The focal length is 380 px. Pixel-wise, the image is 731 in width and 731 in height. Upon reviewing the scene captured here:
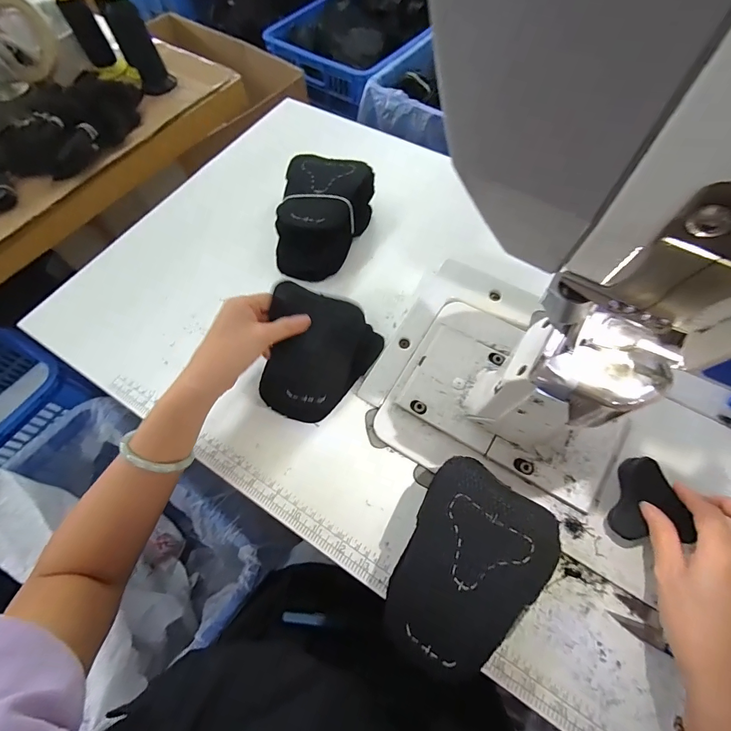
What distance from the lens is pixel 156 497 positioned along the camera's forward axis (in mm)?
358

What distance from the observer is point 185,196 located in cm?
52.8

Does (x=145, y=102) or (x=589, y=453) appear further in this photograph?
(x=145, y=102)

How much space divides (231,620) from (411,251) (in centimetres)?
51.0

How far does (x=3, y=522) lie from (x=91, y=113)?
0.578 meters

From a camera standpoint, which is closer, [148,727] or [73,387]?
[148,727]

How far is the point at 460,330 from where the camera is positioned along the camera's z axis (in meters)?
0.417

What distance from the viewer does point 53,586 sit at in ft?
1.029

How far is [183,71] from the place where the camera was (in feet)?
2.197

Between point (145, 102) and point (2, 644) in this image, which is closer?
point (2, 644)

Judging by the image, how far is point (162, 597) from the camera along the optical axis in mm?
580

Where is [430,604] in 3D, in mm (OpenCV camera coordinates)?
(48, 174, 279)

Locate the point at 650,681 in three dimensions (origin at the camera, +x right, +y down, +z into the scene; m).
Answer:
(0.222, 0.247, 0.298)

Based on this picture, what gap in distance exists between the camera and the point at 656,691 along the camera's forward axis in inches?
11.61

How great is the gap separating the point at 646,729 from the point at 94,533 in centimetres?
46.6

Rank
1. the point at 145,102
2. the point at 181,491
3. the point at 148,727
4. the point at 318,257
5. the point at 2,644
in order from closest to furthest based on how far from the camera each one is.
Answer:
the point at 148,727, the point at 2,644, the point at 318,257, the point at 181,491, the point at 145,102

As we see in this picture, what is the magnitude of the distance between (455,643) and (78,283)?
566mm

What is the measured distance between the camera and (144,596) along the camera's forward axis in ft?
1.867

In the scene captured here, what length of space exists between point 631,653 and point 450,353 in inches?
11.43

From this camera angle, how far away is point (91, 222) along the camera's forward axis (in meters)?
0.612

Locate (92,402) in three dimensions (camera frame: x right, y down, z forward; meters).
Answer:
(-0.435, 0.059, 0.609)

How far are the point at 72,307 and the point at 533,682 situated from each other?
0.613 meters

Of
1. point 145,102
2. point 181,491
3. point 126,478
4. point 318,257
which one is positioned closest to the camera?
point 126,478
